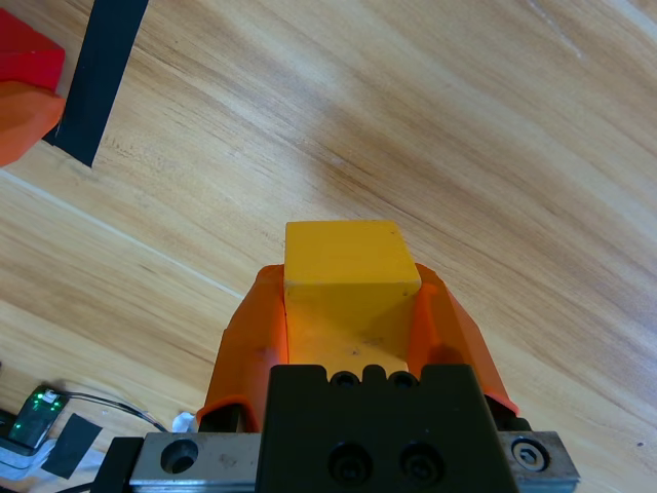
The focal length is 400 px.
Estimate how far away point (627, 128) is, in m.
0.18
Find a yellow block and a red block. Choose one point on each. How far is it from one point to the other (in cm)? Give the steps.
Yellow block: pixel (352, 277), depth: about 11.8 cm
Red block: pixel (31, 59), depth: about 16.0 cm
Offset across the image: about 15.2 cm
Depth offset = 16.0 - 11.8 = 4.2 cm
Straight-line distance = sqrt(offset across the image^2 + depth offset^2) = sqrt(15.2^2 + 4.2^2) = 15.8 cm
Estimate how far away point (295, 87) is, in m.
0.18
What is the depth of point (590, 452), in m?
0.29
